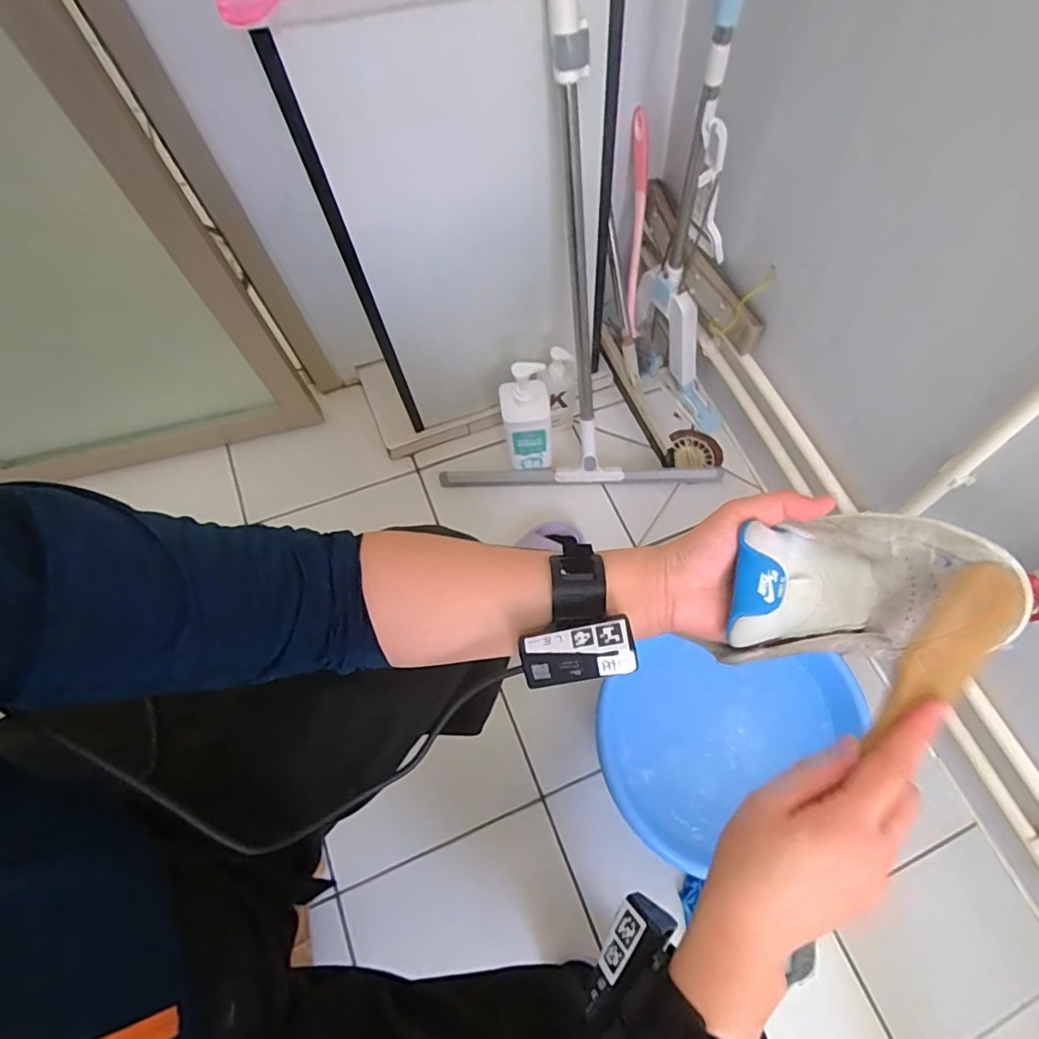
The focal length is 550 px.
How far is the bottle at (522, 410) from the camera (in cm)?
93.1
